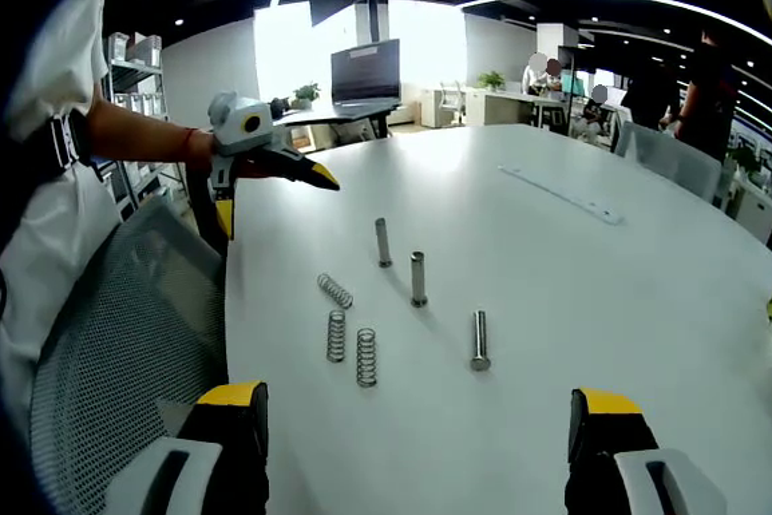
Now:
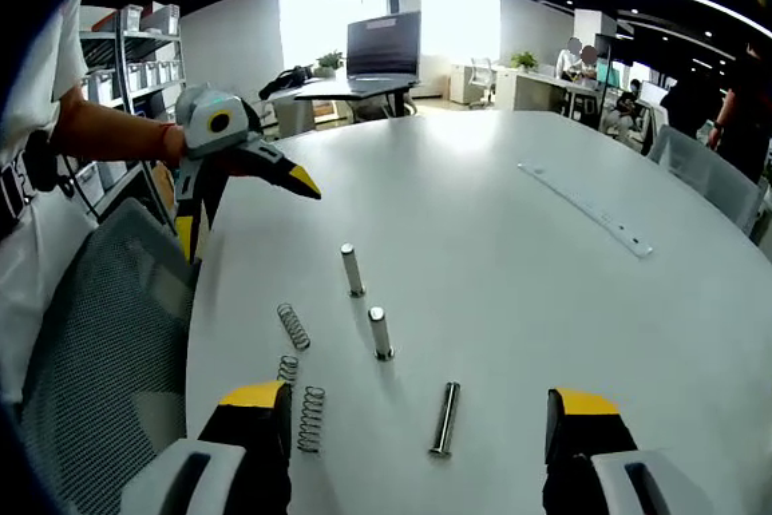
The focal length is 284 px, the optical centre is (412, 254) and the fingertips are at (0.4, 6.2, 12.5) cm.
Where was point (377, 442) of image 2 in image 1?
[426, 365]
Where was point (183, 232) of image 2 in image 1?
[226, 213]
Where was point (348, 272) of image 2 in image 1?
[379, 242]
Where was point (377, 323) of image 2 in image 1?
[416, 265]
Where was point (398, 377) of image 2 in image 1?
[433, 317]
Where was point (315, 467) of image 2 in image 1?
[374, 397]
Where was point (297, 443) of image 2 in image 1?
[356, 377]
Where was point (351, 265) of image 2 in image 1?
[382, 235]
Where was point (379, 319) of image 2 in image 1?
[418, 259]
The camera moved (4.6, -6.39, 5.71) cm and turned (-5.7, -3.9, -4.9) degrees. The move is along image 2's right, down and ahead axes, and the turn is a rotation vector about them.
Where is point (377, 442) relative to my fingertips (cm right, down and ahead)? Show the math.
In image 1: (426, 365)
Lens distortion: too large to triangulate
Estimated depth ≈ 17.3 cm
Right of the camera ≈ -2.5 cm
Down from the camera ≈ 13.6 cm
From the fingertips = (right, down, depth) − fingertips = (-2.5, 13.6, 17.3) − (0.4, 6.2, 12.5) = (-2.9, 7.4, 4.8) cm
Between the fingers? no
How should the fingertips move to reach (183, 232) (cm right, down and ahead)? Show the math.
In image 1: (226, 213)
Lens distortion: too large to triangulate
Estimated depth ≈ 21.5 cm
Right of the camera ≈ -22.8 cm
Down from the camera ≈ -2.3 cm
From the fingertips = (right, down, depth) − fingertips = (-22.8, -2.3, 21.5) − (0.4, 6.2, 12.5) = (-23.2, -8.5, 9.0) cm
Between the fingers? no
